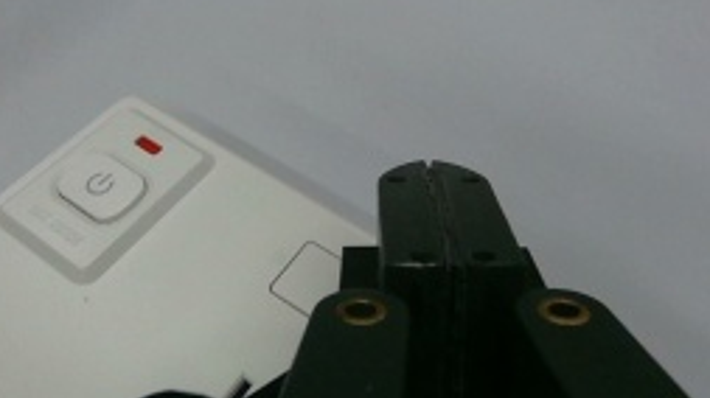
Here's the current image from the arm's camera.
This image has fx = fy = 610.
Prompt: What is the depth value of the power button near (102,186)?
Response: I'd say 12.9 cm.

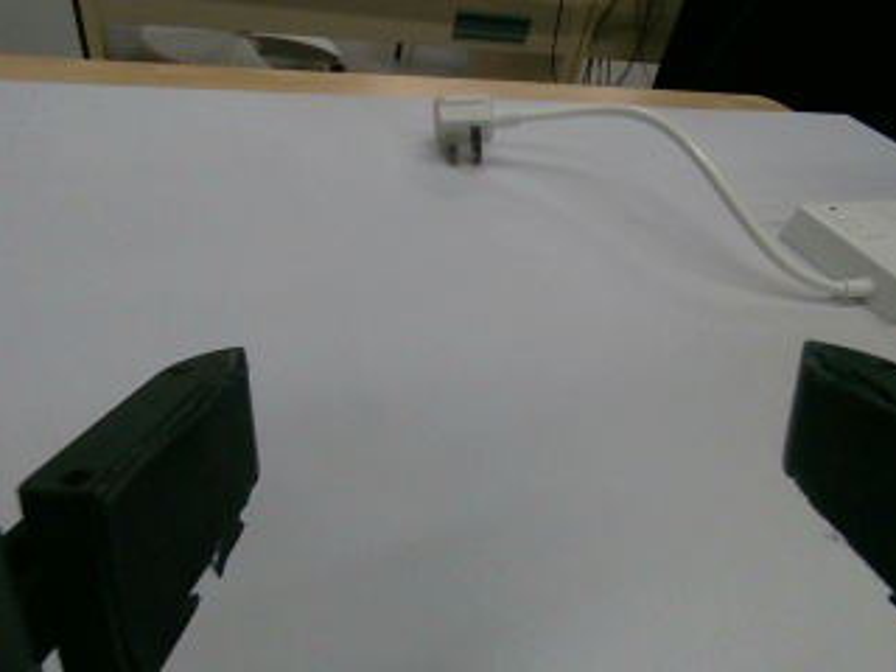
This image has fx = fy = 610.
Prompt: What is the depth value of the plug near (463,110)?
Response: I'd say 35.8 cm.

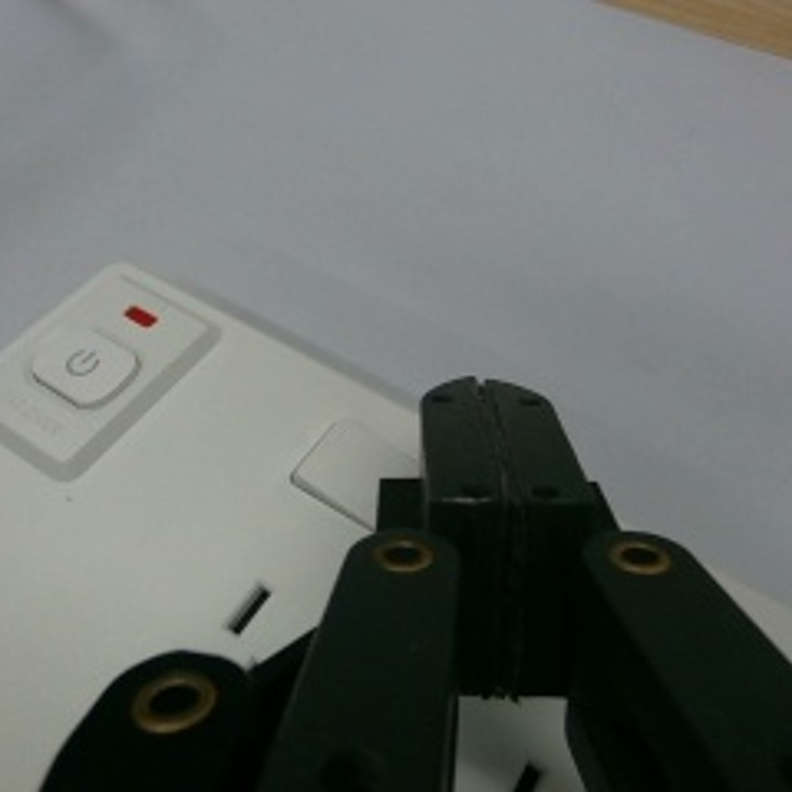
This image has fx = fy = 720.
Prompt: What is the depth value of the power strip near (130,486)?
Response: I'd say 11.3 cm.

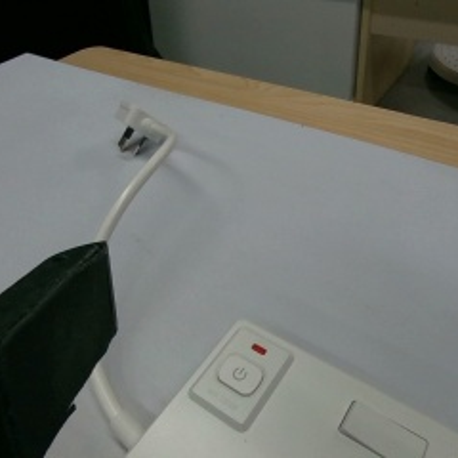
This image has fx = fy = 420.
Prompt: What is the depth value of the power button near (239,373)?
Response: I'd say 16.9 cm.

